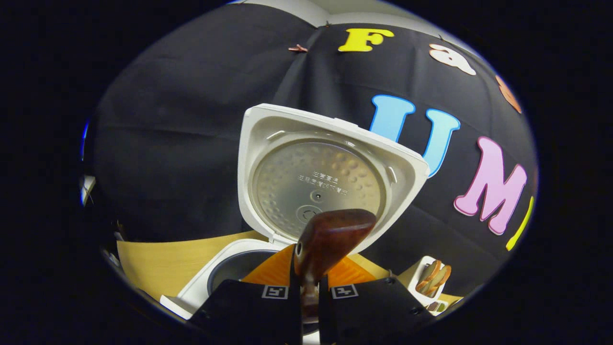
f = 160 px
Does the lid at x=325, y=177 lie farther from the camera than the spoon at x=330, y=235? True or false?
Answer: true
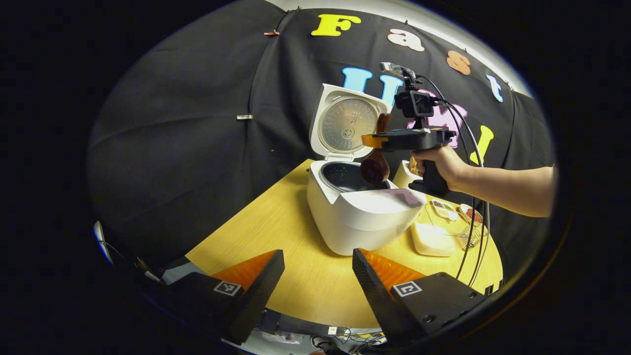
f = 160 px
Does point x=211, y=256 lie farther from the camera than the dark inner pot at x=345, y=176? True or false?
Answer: false
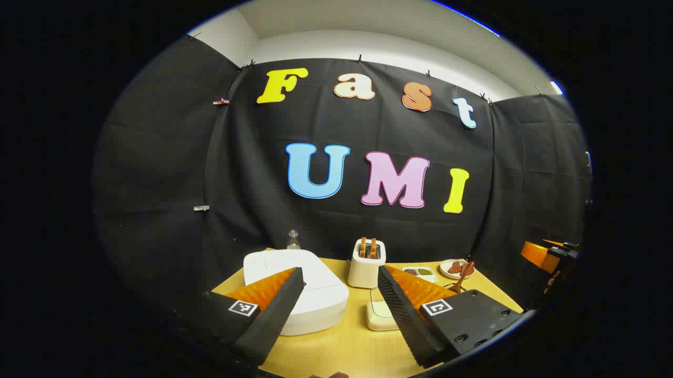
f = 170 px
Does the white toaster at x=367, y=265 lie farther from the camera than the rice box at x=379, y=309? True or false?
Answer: true
